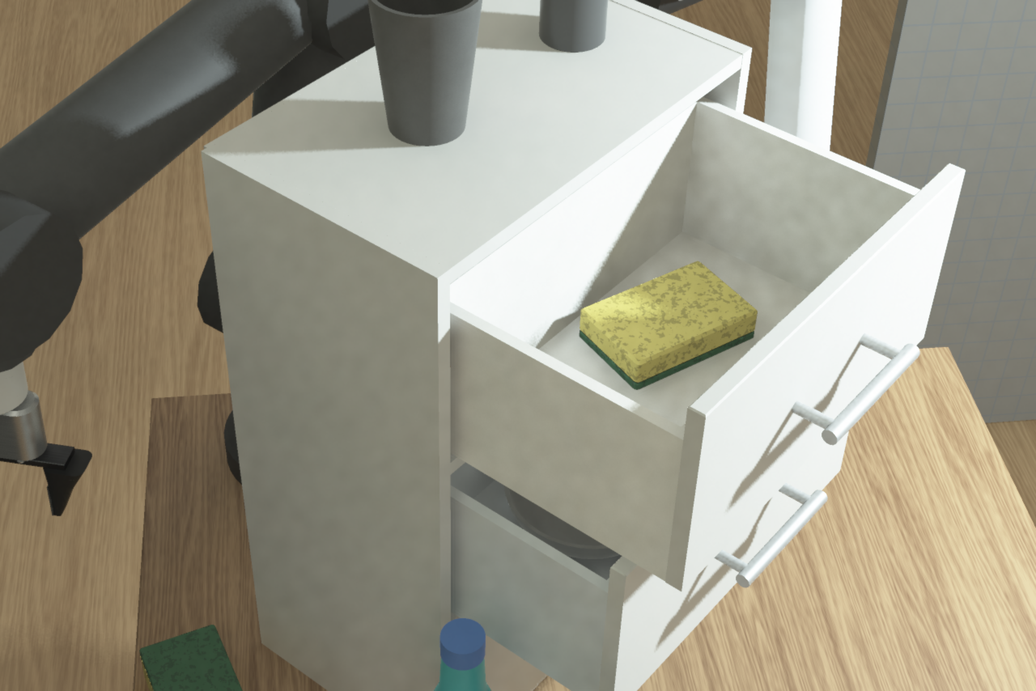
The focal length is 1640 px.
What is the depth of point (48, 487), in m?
1.181
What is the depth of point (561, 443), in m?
0.983
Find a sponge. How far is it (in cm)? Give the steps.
Pixel: (667, 324)
Endpoints: (598, 354), (736, 293)
Apparent size = √((736 − 598)² + (354 − 293)²) = 151 px
Physical size ≈ 10.9 cm
Depth = focal length × physical size / apparent size = 1640 × 10.9 / 151 = 118.4 cm
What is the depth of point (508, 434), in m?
1.013
